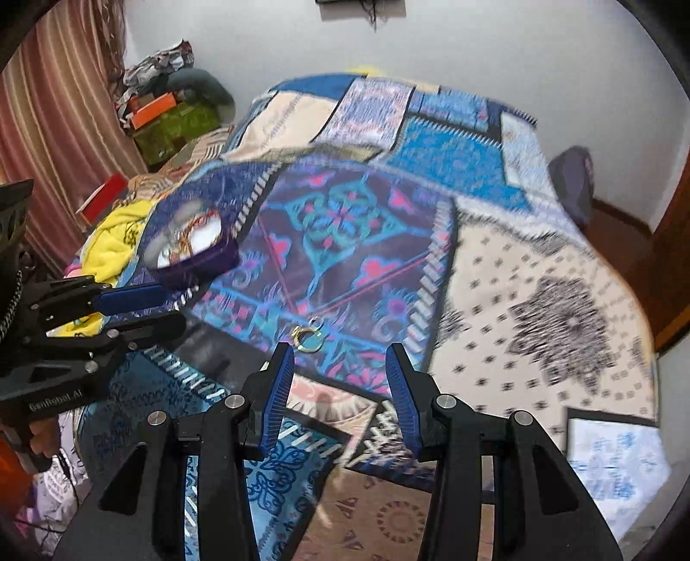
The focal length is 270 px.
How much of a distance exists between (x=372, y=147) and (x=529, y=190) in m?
0.306

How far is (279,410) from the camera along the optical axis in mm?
85

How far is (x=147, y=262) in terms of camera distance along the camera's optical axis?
0.712 feet

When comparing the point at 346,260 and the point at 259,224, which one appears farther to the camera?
the point at 259,224

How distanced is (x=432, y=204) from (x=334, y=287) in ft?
0.430

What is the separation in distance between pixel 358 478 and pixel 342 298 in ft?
0.429

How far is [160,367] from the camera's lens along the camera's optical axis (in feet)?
0.575

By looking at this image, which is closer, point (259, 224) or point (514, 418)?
point (514, 418)

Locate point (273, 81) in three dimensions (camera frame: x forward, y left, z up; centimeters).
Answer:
(115.3, 35.6, 115.3)

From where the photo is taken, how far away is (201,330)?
7.84 inches

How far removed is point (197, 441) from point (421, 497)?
4.51 inches

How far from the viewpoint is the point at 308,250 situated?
227mm

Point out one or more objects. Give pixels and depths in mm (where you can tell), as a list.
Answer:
- quilt [539, 276]: 174 mm
- yellow blanket [114, 235]: 415 mm
- gold ring [307, 337]

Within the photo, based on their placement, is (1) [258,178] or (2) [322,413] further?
(1) [258,178]

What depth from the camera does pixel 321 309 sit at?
0.677ft

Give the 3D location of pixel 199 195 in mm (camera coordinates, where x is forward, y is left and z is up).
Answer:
(293, 172, 113)

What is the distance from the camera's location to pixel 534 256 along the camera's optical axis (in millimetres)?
196

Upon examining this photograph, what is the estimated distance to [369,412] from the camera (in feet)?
0.518
